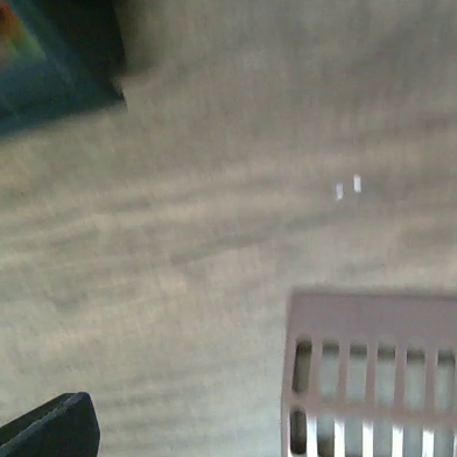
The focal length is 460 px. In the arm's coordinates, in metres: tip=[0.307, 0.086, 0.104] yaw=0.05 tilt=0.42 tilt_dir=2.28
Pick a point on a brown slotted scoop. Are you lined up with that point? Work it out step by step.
Brown slotted scoop: pixel (392, 375)
Spot straight below the gripper: (366, 315)
Error right in the picture ~ 0.011 m
Error up in the picture ~ -0.025 m
Picture right, in the arm's axes = (cos(yaw), sin(yaw)) = (cos(0.05), sin(0.05)) = (0.999, 0.050)
Picture up, in the arm's axes = (-sin(yaw), cos(yaw)) = (-0.050, 0.999)
Move = error right * picture right + error up * picture up = 0.011 * (0.999, 0.050) + (-0.025) * (-0.050, 0.999) = (0.012, -0.024) m
New position = tip + move = (0.307, 0.086) + (0.012, -0.024) = (0.319, 0.062) m
Distance to move = sqrt(0.012**2 + (-0.024)**2) = 0.027 m
Lined up (within 0.02 m)? 0.027 >= 0.02, so no
